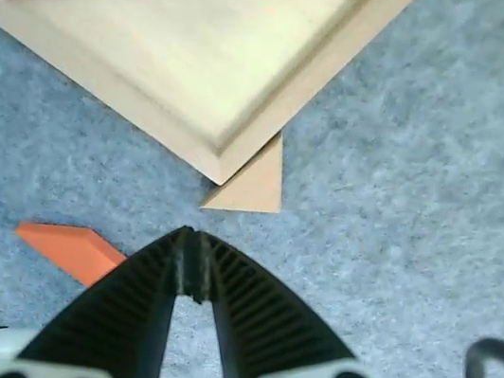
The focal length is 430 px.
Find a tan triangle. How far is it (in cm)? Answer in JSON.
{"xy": [252, 189], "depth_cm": 17.3}
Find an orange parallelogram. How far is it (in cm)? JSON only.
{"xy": [71, 250], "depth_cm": 20.4}
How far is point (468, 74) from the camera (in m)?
0.149
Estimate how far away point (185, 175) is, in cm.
18.4
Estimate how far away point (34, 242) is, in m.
0.204
